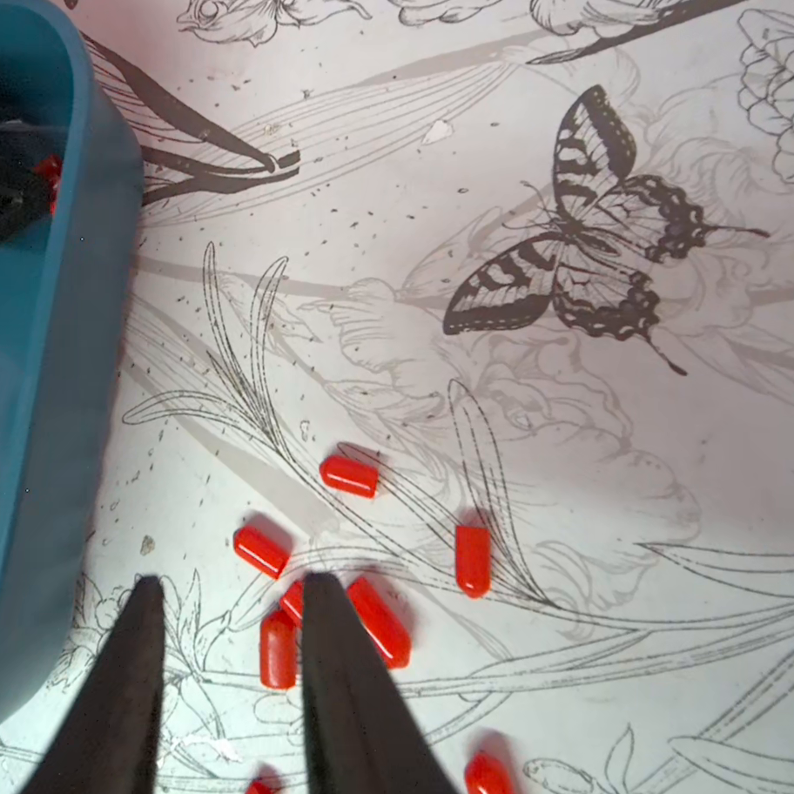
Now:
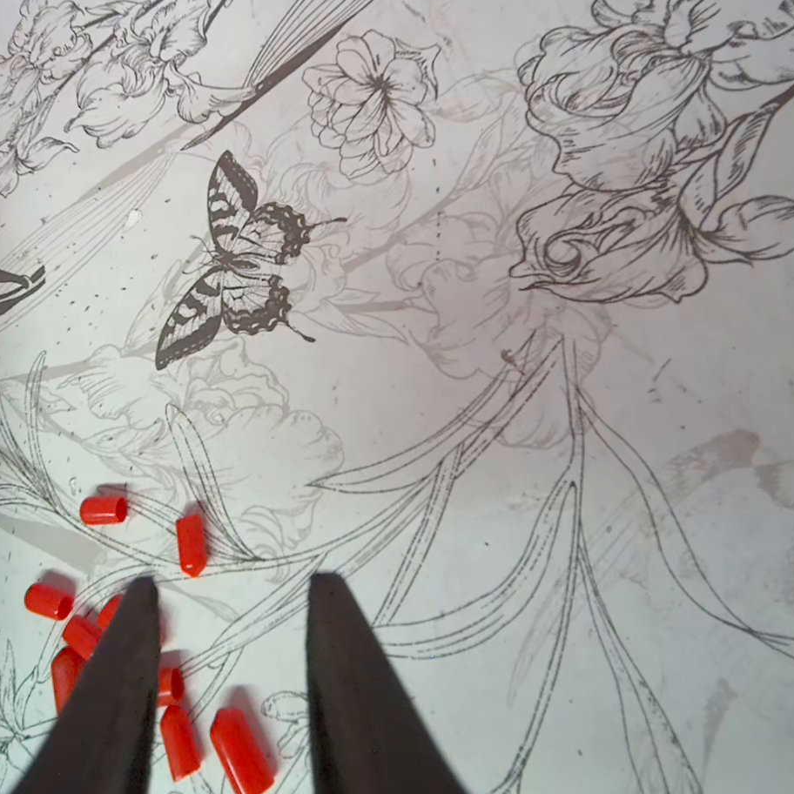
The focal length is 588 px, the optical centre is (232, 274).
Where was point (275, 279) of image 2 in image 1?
[641, 277]
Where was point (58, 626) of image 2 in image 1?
[268, 581]
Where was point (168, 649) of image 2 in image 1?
[410, 658]
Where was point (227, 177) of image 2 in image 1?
[592, 121]
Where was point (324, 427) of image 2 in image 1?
[677, 485]
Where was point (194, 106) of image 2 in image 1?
[557, 10]
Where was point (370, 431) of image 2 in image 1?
[747, 513]
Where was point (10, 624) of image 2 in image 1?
[199, 553]
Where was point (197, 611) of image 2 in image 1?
[454, 630]
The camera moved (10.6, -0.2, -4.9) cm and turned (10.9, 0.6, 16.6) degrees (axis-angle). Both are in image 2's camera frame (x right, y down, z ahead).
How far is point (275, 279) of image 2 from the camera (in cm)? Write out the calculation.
In image 1: (641, 277)
Lens distortion: small
Corrected for the turn = (641, 277) rotated by (-10.9, -0.6, -16.6) degrees = (632, 272)
Parallax in x = 632 - 275 = 357 px
Pixels from centre = 632 - 232 = 400 px
Depth = (focal length * move right - pixels from centre * move ahead) / parallax = (588 * 10.6 - 400 * (-4.9)) / 357 = (6232.8 - (-1960)) / 357 = 8192.8 / 357 = 22.9 cm
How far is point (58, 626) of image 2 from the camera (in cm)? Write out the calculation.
In image 1: (268, 581)
Lens distortion: small, but non-square pixels can throw off triangulation
Depth by eye ~ 22.3 cm
